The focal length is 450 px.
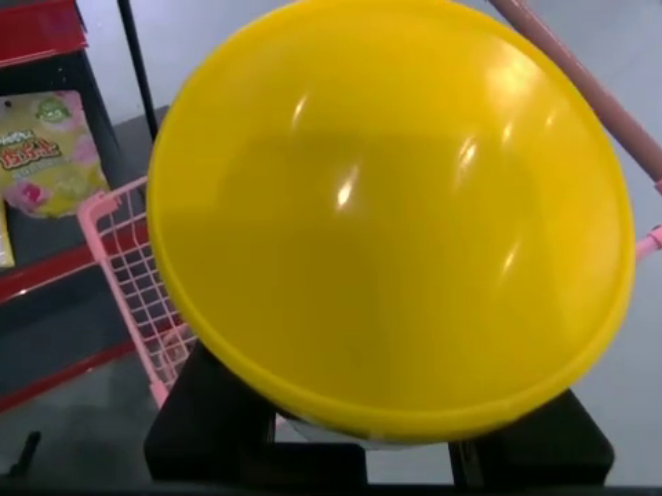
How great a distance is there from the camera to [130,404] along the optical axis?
1.10 meters

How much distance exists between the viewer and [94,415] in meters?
1.08

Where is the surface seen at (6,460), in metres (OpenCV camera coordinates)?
(-0.736, 0.483, 1.010)

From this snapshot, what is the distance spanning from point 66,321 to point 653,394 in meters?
1.44

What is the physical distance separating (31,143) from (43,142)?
0.02 m

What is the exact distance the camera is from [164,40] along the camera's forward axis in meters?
1.53

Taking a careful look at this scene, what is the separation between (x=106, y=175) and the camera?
0.74m

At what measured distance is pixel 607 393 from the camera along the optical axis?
1.19 meters

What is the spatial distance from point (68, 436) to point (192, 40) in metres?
1.27

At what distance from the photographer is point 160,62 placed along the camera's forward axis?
1496mm

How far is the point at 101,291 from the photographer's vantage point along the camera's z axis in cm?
106.2

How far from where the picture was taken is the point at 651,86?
184.9 cm

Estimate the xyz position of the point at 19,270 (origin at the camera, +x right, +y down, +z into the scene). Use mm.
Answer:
(-477, 35, 685)

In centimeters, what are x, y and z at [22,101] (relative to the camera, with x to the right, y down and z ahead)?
(-40.1, -19.1, 58.1)

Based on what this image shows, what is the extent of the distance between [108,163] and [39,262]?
190mm

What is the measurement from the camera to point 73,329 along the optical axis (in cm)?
102.4
